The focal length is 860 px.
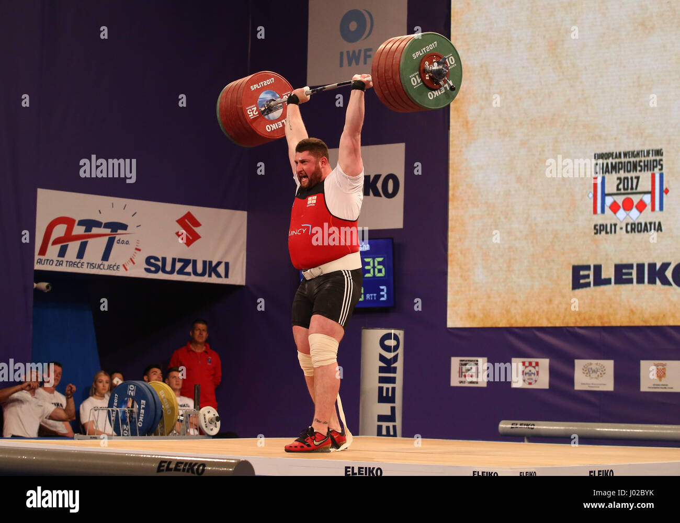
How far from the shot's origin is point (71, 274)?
825 cm

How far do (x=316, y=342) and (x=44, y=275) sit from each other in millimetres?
5738

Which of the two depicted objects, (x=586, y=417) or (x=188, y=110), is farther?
(x=188, y=110)

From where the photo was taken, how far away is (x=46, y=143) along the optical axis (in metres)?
7.91

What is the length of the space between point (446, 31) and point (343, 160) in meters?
5.09

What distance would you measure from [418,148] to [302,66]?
1799 mm

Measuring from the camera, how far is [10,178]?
7180mm

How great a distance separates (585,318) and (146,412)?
3.93 m

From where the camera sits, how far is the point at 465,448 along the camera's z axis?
4195mm

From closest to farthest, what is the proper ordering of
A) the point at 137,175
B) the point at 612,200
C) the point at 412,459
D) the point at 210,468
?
the point at 210,468, the point at 412,459, the point at 612,200, the point at 137,175

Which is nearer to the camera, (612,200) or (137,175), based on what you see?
(612,200)

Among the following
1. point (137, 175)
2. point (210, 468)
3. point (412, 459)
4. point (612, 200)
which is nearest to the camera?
point (210, 468)

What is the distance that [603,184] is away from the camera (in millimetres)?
7285

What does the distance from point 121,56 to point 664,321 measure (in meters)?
5.65

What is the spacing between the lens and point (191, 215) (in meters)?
9.02

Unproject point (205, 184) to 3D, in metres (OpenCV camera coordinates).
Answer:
(-1.44, -0.82, 9.17)

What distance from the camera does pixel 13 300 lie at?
22.8 ft

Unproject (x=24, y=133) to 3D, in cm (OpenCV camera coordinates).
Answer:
(-268, -109, 731)

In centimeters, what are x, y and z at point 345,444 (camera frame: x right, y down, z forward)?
(2, 77, 359)

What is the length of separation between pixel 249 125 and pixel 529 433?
8.31 feet

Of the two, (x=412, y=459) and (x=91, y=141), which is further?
(x=91, y=141)

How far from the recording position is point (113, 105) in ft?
27.7

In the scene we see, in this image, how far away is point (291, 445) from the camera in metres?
3.28
